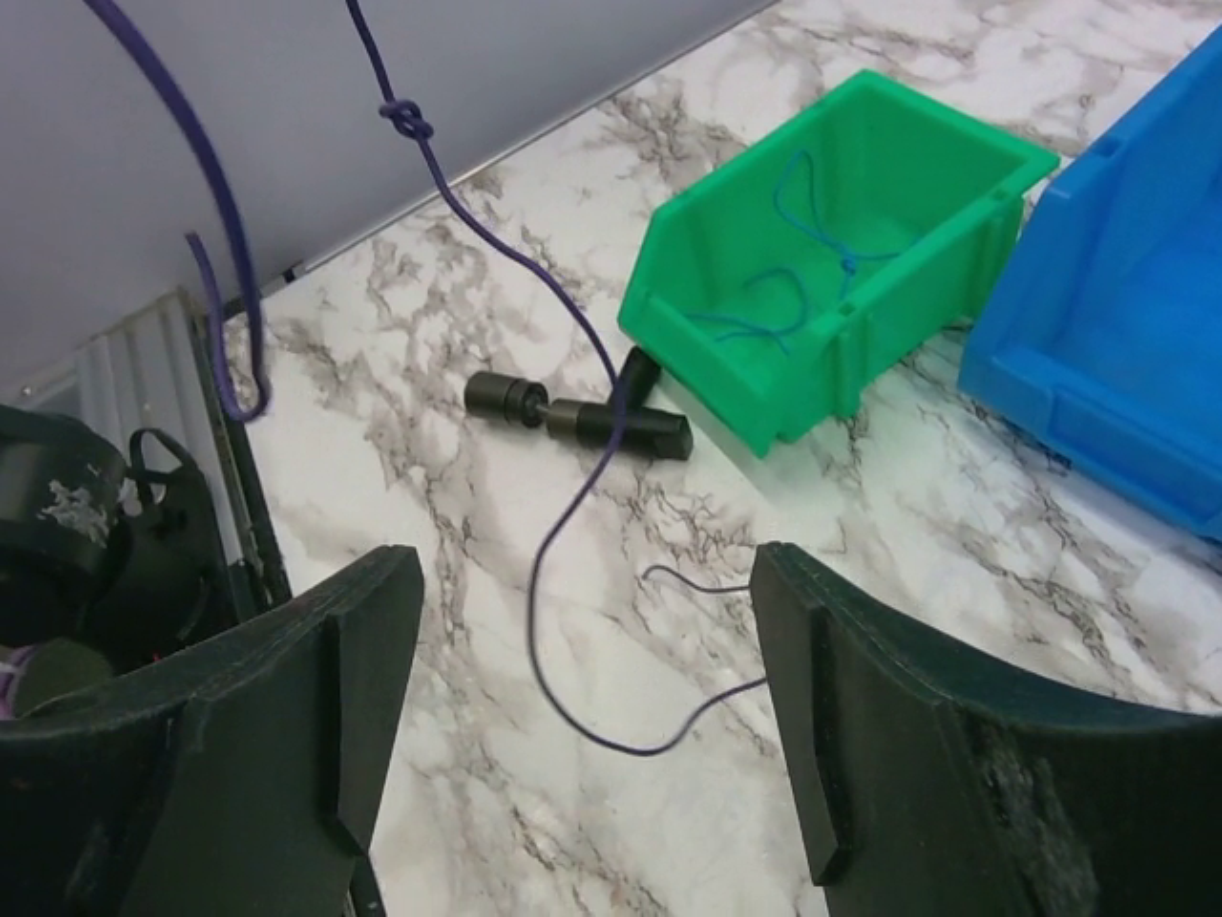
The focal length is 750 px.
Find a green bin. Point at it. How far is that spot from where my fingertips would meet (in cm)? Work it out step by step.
Where the fingertips would meet: at (585, 562), depth ~ 14.9 cm
Green bin: at (854, 234), depth ~ 43.6 cm
Forward = object depth - fingertip depth = 43.6 - 14.9 = 28.7 cm
Right of the fingertips ~ 14.5 cm
Down from the fingertips ~ -15.3 cm
Straight-line distance = sqrt(forward**2 + right**2 + down**2) = sqrt(28.7**2 + 14.5**2 + (-15.3)**2) = 35.6 cm
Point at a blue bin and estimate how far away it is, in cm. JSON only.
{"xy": [1096, 339], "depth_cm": 35.9}
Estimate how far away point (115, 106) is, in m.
0.483
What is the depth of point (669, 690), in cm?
32.8
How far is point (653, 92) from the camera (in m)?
0.565
